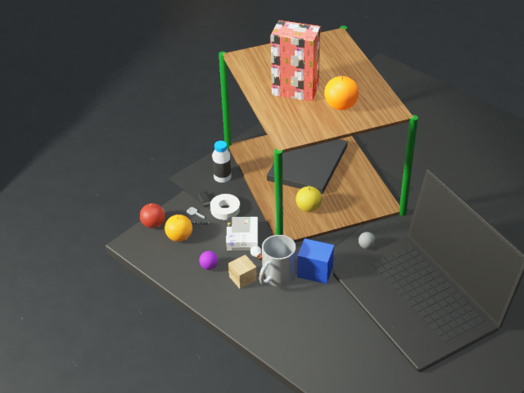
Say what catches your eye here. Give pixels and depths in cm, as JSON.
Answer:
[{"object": "ball", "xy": [208, 260], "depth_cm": 202.8}, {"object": "block", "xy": [315, 261], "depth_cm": 197.7}]

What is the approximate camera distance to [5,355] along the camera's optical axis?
2.711 meters

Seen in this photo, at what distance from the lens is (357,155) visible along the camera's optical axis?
7.636 feet

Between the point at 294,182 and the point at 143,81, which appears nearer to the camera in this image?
the point at 294,182

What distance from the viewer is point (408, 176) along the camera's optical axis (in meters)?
2.083

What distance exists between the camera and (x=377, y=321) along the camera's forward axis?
1.920 metres

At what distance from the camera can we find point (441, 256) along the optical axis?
6.598 ft

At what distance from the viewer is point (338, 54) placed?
216.4 centimetres

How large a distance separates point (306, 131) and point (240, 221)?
12.13 inches

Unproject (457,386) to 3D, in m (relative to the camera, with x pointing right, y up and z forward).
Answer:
(0.395, -0.384, 1.809)

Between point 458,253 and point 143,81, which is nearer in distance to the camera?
point 458,253

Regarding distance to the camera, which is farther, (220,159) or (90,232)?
(90,232)

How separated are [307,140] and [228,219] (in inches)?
12.83

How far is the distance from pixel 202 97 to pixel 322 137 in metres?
1.778

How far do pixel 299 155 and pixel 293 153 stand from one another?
1.6 centimetres

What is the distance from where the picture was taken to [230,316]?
1.955m

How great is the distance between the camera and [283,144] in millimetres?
1919

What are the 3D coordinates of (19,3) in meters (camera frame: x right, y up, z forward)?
(-1.148, 0.912, 4.225)
